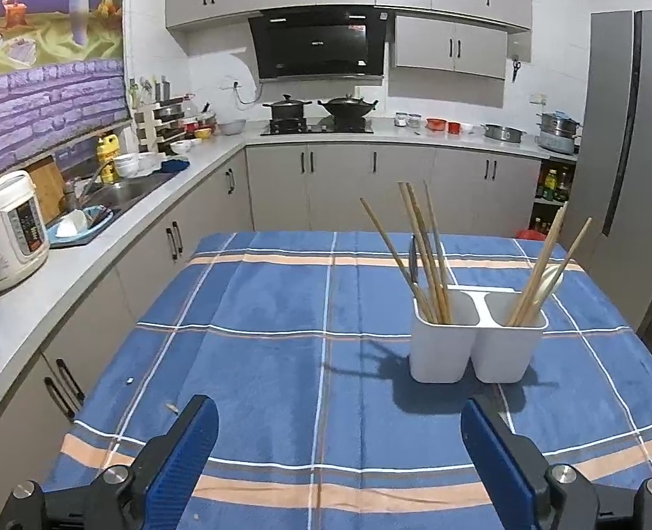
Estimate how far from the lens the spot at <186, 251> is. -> 137 centimetres
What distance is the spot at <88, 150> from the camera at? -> 139 centimetres
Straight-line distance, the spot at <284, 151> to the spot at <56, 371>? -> 187 centimetres
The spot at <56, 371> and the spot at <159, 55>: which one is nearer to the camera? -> the spot at <56, 371>
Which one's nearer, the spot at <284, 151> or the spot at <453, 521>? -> the spot at <453, 521>
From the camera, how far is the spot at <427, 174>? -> 222 centimetres
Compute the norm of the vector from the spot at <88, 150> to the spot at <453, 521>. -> 186 centimetres
